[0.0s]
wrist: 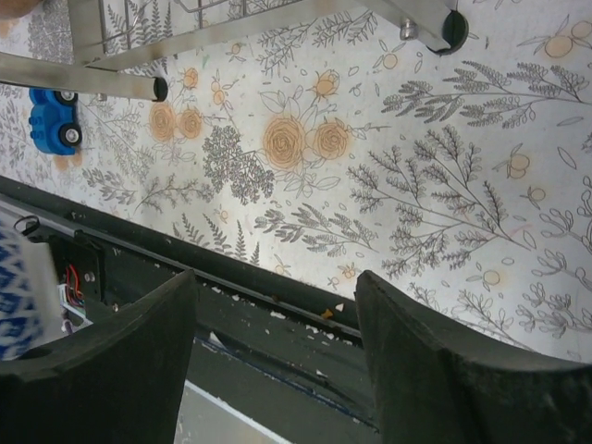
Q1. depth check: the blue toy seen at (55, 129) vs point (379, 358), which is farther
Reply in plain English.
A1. I think the blue toy seen at (55, 129).

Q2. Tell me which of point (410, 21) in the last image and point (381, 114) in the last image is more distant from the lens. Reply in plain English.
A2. That's point (381, 114) in the last image.

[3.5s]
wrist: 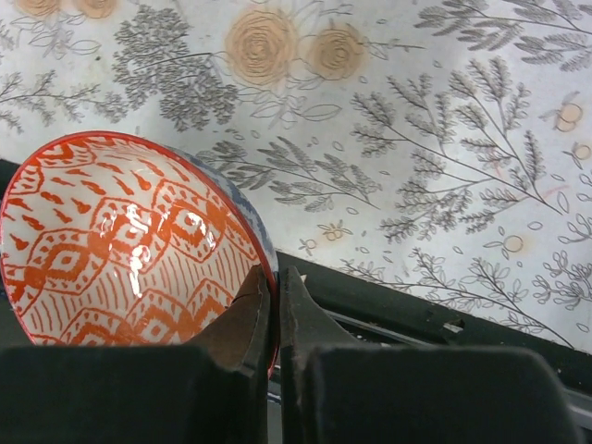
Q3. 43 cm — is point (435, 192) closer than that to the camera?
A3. yes

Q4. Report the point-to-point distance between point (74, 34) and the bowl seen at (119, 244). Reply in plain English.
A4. The distance is about 14.7 cm.

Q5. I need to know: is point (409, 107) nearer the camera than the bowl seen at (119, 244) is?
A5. no

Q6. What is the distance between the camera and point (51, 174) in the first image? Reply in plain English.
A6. Estimated at 53.1 cm.

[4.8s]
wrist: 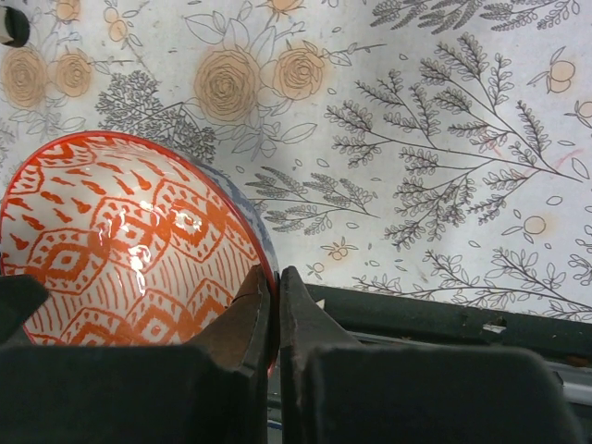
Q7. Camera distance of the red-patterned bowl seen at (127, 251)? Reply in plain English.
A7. 18.5 cm or so.

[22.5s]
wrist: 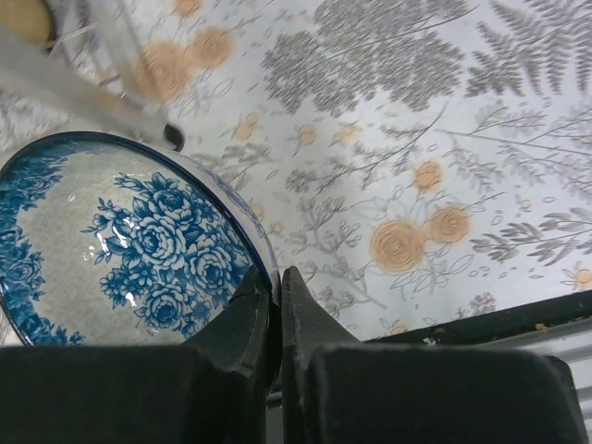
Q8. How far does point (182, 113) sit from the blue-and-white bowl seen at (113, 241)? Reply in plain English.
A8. It comes to 16.0 cm.

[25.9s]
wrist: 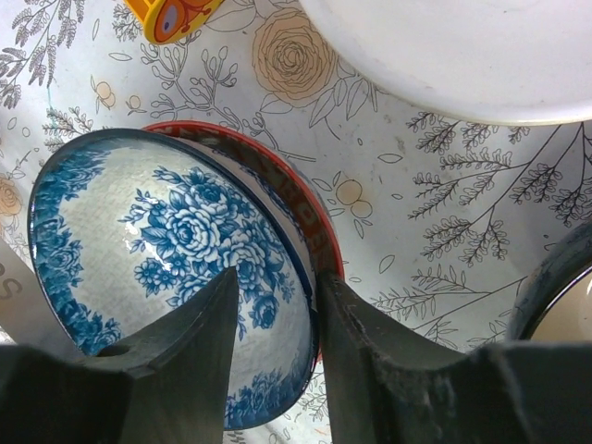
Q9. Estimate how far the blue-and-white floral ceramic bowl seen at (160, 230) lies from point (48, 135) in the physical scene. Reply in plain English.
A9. About 12.6 cm, straight-line.

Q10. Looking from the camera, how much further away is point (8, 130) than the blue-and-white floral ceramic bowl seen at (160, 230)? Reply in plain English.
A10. That's about 7.5 cm.

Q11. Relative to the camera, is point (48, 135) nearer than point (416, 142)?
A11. no

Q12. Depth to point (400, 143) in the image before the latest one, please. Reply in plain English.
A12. It's about 29.7 cm away.

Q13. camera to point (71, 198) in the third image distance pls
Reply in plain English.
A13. Somewhere near 15.5 cm.

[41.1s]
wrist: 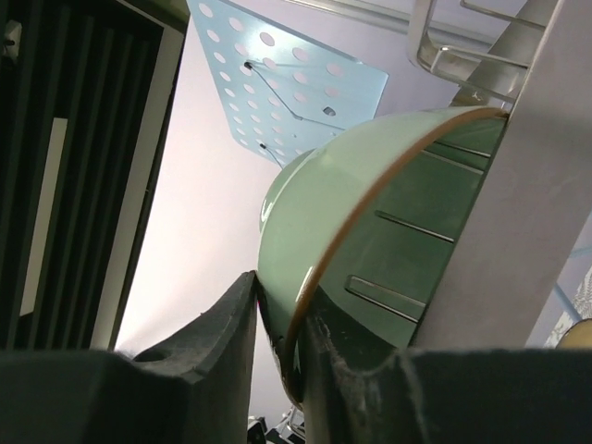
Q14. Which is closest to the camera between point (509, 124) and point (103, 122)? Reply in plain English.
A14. Point (509, 124) is closer.

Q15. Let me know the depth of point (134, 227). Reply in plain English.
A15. About 262.1 cm from the camera.

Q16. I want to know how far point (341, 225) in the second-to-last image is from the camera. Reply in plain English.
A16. 19.4 cm or so.

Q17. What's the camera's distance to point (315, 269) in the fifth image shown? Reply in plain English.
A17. Close to 14.0 cm.

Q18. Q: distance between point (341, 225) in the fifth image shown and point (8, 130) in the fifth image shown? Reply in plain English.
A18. Roughly 21.6 cm.

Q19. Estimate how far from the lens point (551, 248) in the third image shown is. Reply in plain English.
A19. It's about 19.4 cm away.

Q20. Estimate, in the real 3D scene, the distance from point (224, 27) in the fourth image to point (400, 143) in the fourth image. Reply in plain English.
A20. ~15.7 cm

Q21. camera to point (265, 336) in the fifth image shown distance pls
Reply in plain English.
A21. Around 15.7 cm.

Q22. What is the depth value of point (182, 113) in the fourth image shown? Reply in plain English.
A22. 30.0 cm, roughly.

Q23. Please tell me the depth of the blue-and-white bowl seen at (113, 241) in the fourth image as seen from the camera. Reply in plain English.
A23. About 16.7 cm.

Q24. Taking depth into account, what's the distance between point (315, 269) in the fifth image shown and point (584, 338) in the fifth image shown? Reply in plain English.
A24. It comes to 11.8 cm.

